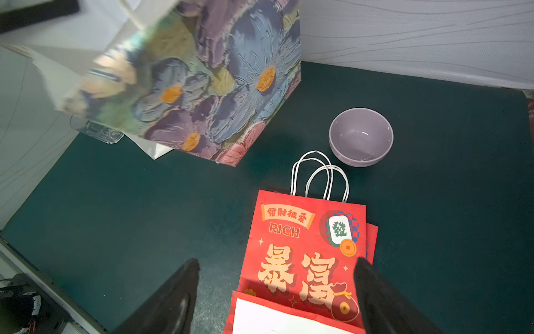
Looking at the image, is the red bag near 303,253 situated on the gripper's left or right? Right.
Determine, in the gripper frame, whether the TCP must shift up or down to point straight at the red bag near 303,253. Down.
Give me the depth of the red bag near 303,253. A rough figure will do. 347 millimeters.
